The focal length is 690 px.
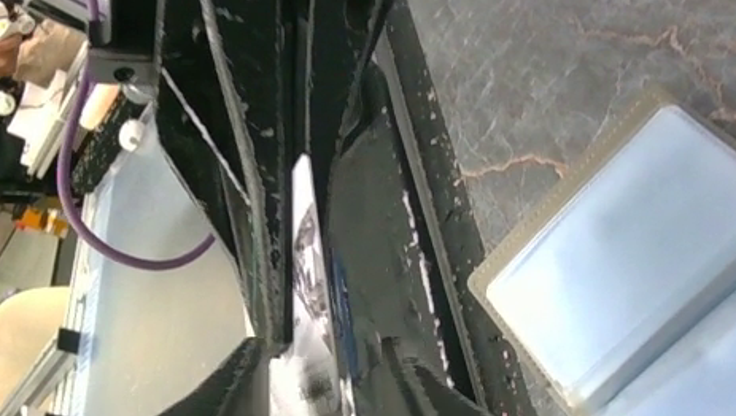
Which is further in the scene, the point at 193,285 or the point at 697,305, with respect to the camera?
the point at 193,285

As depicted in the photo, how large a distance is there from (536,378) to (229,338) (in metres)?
0.264

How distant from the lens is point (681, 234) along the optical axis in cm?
22.7

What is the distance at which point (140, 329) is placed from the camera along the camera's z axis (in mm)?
618

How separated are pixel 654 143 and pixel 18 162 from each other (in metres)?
1.557

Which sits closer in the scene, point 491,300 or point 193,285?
point 491,300

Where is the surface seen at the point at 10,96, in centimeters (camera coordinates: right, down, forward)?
(-68.7, -21.5, 130.0)

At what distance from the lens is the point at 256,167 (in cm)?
15.1

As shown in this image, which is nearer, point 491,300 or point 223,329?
point 491,300

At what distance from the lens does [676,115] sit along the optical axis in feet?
0.792

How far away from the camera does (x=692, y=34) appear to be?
27.6 centimetres

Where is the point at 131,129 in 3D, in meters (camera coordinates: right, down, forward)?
(-0.296, -0.097, 0.852)

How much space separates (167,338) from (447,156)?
315mm

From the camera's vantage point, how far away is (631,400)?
222 mm

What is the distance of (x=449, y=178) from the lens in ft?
1.185

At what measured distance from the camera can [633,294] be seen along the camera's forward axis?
0.762ft

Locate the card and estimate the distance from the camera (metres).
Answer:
(306,251), 0.153 metres

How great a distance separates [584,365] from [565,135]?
0.111 metres
